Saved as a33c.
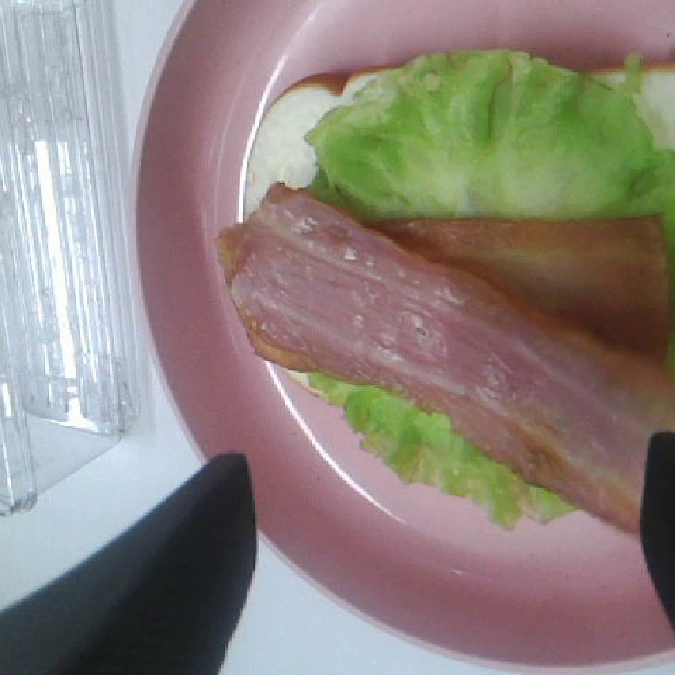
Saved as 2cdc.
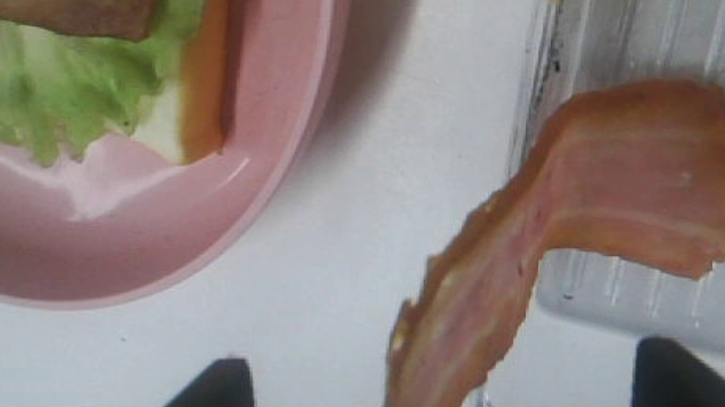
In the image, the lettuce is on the left.
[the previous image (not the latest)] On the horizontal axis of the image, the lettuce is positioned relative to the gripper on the right.
